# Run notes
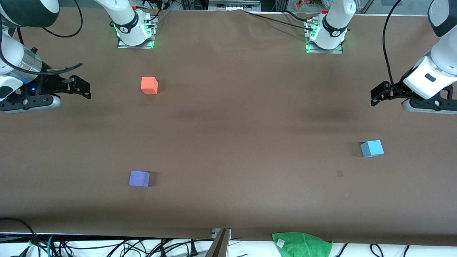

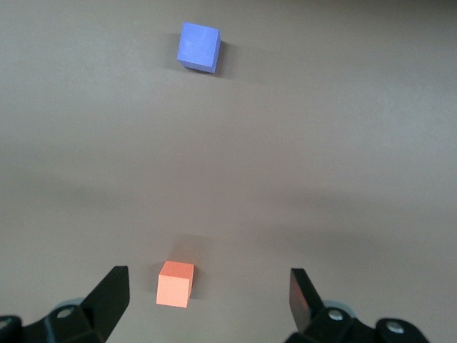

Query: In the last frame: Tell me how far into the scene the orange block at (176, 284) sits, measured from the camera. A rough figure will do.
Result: The orange block at (176, 284) sits about 53 cm away.
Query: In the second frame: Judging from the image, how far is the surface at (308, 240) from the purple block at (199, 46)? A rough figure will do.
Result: I'd say 42 cm.
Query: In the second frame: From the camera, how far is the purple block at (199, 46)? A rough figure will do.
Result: Somewhere near 45 cm.
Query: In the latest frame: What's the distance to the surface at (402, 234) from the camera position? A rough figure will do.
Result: Roughly 56 cm from the viewpoint.
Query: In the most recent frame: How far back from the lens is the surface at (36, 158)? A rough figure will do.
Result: Approximately 55 cm.
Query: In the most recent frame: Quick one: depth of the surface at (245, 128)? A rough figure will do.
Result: Depth: 53 cm.
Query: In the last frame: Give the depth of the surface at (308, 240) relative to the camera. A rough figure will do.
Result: It's roughly 57 cm from the lens.
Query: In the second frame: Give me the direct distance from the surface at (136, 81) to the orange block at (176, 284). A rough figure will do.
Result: Roughly 39 cm.
